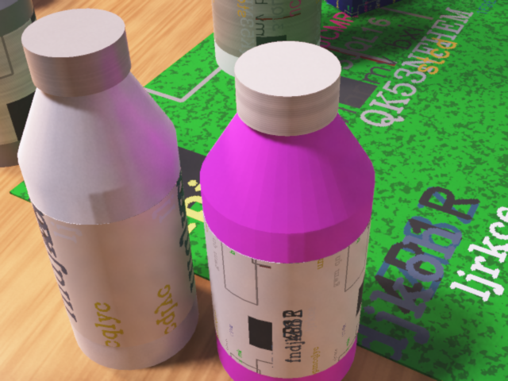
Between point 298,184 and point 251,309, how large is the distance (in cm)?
5.2

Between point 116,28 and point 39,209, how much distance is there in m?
0.07

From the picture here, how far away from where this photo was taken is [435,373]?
0.26 m

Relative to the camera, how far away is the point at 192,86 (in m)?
0.42

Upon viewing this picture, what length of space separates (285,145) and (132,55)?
28.9 centimetres

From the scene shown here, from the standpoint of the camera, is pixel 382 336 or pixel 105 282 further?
pixel 382 336

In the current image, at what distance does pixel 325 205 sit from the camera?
0.645ft

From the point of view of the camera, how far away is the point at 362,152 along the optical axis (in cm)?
21.2

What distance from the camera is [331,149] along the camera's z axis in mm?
196

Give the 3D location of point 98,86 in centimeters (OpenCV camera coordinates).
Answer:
(-4.5, -3.0, 19.8)

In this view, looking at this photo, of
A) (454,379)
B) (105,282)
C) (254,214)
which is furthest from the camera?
(454,379)

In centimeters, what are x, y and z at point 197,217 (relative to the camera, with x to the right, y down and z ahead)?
(-2.8, 1.3, 33.0)

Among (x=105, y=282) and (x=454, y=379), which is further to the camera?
(x=454, y=379)

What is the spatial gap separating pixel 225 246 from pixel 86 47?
0.236 feet

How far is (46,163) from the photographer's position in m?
0.21

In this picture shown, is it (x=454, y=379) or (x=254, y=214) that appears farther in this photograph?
(x=454, y=379)

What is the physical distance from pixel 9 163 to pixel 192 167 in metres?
0.10

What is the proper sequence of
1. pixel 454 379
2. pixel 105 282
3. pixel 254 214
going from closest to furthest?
pixel 254 214, pixel 105 282, pixel 454 379

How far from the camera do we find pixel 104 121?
0.666 feet

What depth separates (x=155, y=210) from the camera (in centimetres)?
22.3

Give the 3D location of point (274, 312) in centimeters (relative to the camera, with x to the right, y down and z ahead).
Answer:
(0.7, 3.9, 22.0)

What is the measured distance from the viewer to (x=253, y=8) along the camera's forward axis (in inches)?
15.36
